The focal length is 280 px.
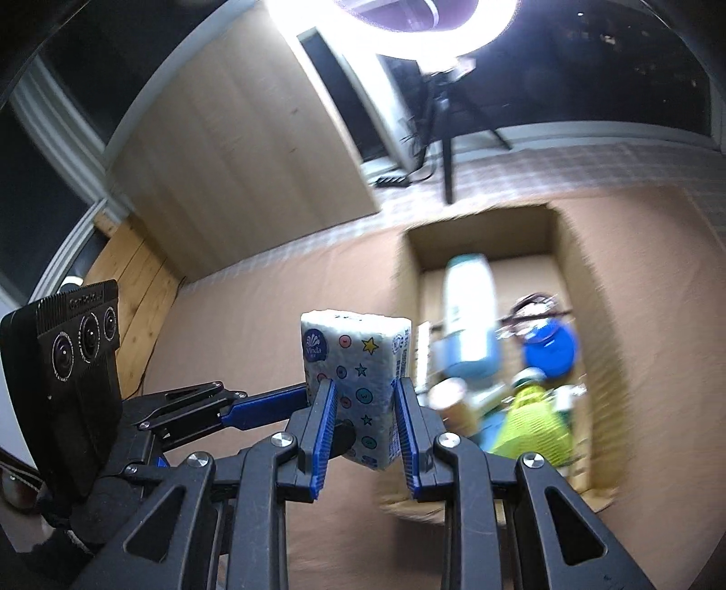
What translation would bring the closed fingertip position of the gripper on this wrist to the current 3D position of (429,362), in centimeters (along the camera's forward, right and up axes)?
(10.9, 5.5, -0.6)

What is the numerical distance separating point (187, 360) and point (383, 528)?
1.536 ft

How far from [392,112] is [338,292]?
0.313m

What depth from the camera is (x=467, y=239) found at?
27.6 cm

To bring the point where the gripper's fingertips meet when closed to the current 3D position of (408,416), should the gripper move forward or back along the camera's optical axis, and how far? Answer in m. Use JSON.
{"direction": "back", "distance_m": 0.039}

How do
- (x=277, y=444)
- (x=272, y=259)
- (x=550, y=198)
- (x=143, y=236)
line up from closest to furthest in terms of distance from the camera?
(x=277, y=444)
(x=550, y=198)
(x=272, y=259)
(x=143, y=236)

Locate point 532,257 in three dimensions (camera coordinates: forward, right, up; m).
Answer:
(0.259, 0.180, 0.061)

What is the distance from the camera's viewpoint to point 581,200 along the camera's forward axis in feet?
0.879

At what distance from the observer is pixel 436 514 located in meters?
0.135

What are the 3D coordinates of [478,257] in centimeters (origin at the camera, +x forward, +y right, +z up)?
(27.0, 11.8, 5.8)

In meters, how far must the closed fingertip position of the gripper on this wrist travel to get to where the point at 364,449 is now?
0.031

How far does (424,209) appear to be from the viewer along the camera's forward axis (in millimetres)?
389

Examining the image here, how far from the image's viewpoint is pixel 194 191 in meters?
0.446

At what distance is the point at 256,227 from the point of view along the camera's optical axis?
1.625ft

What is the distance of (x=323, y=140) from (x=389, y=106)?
13.2cm

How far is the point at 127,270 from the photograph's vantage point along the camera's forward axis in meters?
0.544

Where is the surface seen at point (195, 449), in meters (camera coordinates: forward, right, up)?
(0.335, -0.259, -0.208)

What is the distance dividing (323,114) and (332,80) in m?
0.137

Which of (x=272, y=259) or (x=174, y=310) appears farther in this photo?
(x=174, y=310)

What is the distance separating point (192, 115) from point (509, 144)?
56.1cm

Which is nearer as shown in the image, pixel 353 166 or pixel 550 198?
pixel 550 198

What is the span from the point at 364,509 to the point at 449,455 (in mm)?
194

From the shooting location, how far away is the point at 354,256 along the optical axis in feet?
1.291

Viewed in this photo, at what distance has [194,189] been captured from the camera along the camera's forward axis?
1.449 ft

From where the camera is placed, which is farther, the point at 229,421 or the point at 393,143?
the point at 393,143

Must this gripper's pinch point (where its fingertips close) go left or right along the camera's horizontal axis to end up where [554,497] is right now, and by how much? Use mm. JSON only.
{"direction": "right", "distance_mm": 48}

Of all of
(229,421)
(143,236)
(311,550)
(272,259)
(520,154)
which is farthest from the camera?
(143,236)
